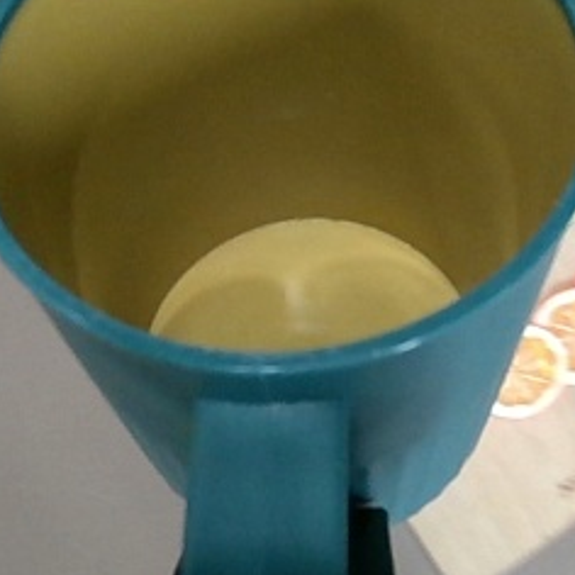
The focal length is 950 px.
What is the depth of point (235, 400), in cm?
10.3
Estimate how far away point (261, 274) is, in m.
0.203
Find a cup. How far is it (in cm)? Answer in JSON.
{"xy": [281, 120], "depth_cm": 17.6}
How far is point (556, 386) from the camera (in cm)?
55.0
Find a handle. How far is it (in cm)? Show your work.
Position in the image: (264, 561)
Opposite edges: (185, 535), (348, 541)
Apparent span = sqrt((348 - 185)^2 + (541 - 535)^2) = 163 px
Physical span: about 1.8 cm
Distance from the camera = focal length * physical span / apparent span = 950 * 1.8 / 163 = 10.5 cm
